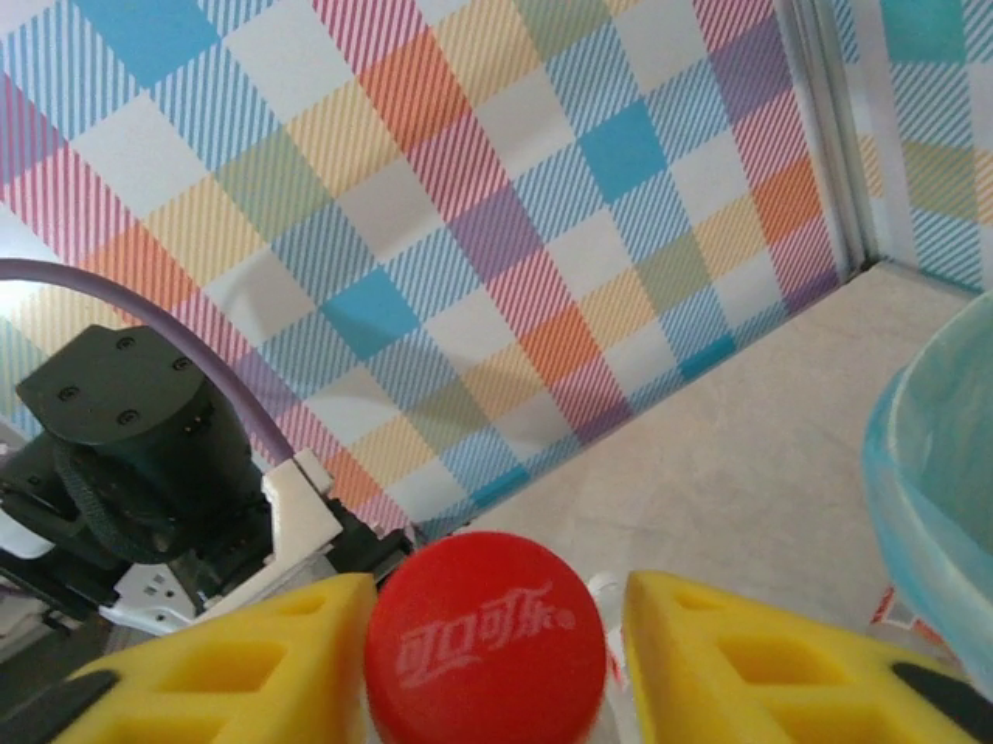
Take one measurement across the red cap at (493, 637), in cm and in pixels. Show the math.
Actual size ≈ 2.8 cm
Endpoints: (366, 637), (604, 637)
Size in pixels = 604 − 366 = 238 px
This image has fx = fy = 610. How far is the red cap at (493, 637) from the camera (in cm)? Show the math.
Distance = focal length × actual size ÷ size in pixels = 610 × 2.8 ÷ 238 = 7.2 cm
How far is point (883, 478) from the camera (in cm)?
25.5
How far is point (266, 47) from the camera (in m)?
0.573
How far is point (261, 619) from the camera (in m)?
0.074
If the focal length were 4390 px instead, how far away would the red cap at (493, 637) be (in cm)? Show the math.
Distance = focal length × actual size ÷ size in pixels = 4390 × 2.8 ÷ 238 = 51.6 cm
